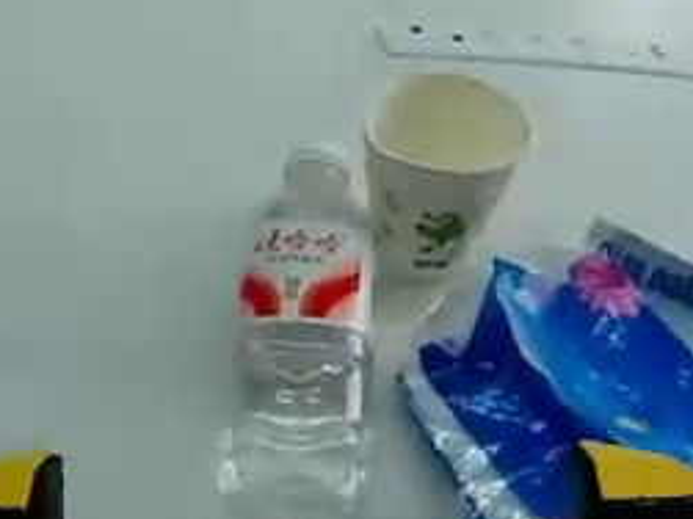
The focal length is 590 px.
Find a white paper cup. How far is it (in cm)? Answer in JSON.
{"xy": [448, 139], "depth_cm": 26.5}
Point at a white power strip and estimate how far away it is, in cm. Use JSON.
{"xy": [423, 40], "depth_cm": 43.6}
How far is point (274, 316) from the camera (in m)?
0.200
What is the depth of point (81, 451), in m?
0.213
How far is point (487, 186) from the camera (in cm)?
22.5
